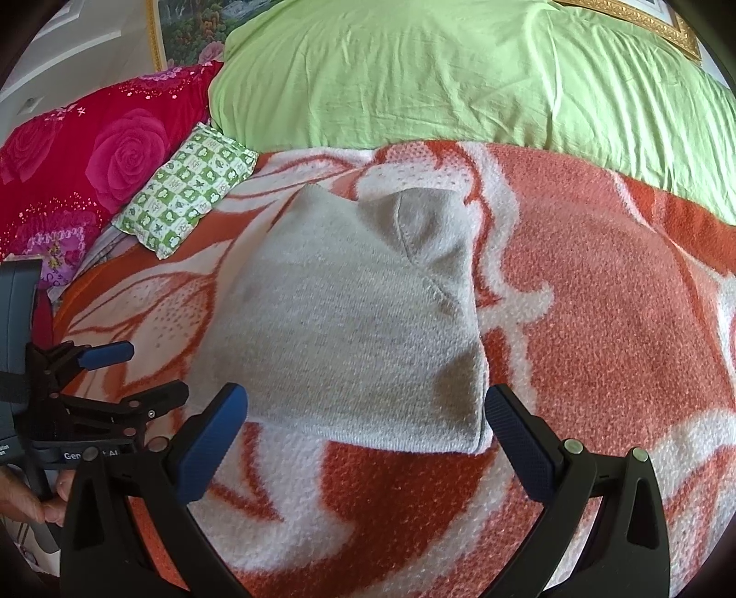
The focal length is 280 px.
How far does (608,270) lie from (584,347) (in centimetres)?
11.4

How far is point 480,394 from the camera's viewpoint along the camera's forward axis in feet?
0.47

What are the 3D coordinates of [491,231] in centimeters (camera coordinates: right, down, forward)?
(15.2, -9.1, 31.6)

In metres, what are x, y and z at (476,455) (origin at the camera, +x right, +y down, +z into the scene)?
(0.070, 0.094, 0.153)

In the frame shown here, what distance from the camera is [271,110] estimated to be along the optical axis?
1.554 ft

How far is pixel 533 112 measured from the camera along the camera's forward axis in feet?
0.94

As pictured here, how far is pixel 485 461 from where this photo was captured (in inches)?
5.80

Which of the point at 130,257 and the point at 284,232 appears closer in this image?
the point at 284,232

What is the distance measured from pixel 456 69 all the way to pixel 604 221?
30.0 centimetres

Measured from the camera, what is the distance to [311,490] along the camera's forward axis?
161mm

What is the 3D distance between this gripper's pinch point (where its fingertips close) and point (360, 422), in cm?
4.0

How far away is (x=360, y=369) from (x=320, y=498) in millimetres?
94

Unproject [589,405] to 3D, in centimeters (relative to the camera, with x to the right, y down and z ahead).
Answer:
(16.1, 7.2, 15.0)

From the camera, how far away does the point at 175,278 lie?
0.38 metres

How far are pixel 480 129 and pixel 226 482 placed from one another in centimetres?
53.1

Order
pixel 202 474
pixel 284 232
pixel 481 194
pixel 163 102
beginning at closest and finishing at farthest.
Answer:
pixel 202 474
pixel 284 232
pixel 481 194
pixel 163 102

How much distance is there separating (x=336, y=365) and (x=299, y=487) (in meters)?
0.09

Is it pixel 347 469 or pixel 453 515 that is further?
pixel 347 469

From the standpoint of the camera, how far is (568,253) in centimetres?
25.7

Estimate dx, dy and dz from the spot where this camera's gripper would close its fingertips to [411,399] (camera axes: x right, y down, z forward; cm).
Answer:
(2.5, 1.8, 2.9)

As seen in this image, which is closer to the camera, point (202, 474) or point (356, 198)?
point (202, 474)

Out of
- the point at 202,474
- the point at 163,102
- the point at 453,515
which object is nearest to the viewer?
the point at 202,474

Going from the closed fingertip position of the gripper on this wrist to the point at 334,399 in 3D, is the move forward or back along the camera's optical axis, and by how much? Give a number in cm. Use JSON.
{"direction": "forward", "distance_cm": 3.4}

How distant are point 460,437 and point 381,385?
0.186 feet

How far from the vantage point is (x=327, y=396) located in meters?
0.17

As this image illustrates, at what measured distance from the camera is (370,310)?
200 millimetres

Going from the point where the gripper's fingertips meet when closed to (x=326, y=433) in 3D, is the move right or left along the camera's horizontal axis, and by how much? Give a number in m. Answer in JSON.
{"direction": "left", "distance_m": 0.024}
